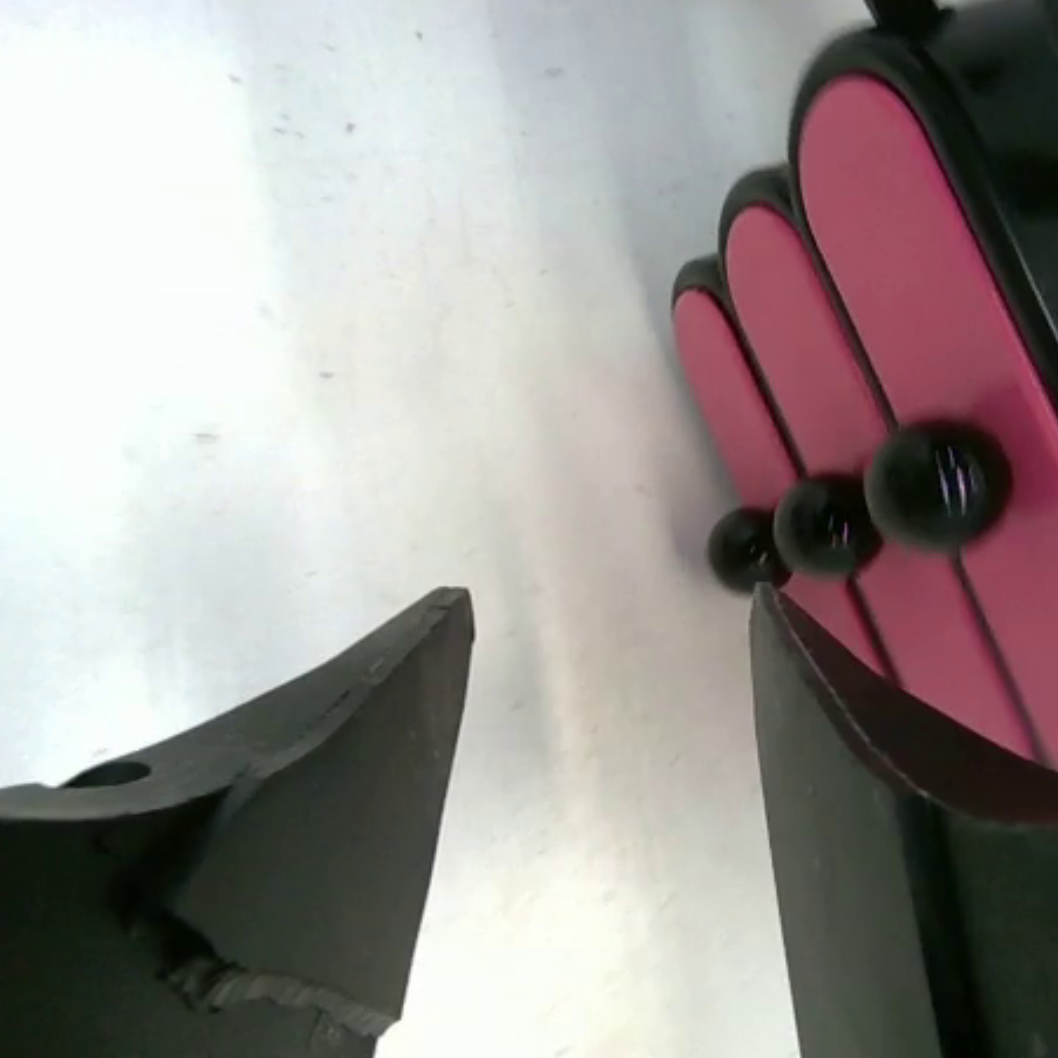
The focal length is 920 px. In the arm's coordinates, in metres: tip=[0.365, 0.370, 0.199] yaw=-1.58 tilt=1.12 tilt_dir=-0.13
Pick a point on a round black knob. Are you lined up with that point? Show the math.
Round black knob: pixel (939, 477)
Going straight down, the gripper lands at: (504, 663)
Error right in the image ≈ 0.073 m
Error up in the image ≈ 0.032 m
Image right, in the arm's axes = (cos(yaw), sin(yaw)) = (cos(-1.58), sin(-1.58)) = (-0.009, -1.000)
Image up, in the arm's axes = (-sin(yaw), cos(yaw)) = (1.000, -0.009)
Move = error right × image right + error up × image up = 0.073 × (-0.009, -1.000) + 0.032 × (1.000, -0.009) = (0.031, -0.073) m
Goal = tip + move = (0.365, 0.370) + (0.031, -0.073) = (0.396, 0.297) m
Length of the move = √(0.031² + (-0.073)²) = 0.079 m
Lined up (within 0.02 m)? 0.079 ≥ 0.02, so no
